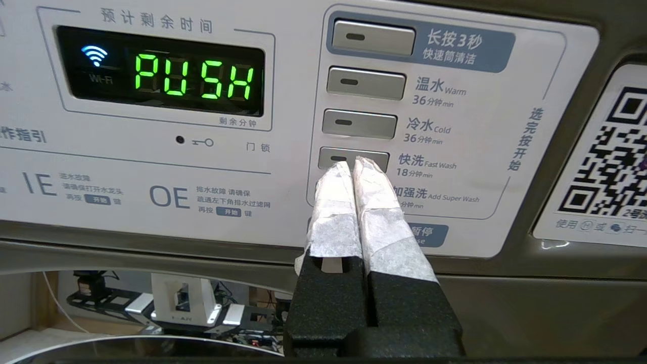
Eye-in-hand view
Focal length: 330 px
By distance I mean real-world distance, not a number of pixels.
Query: How far is pixel (629, 257) away from pixel (543, 259)?
Result: 50 mm
Query: How much distance separates the camera from the display at (195, 76)?
Result: 125 mm
Query: 300 mm: is the control panel at (152, 167) farther than that from the camera?
Result: no
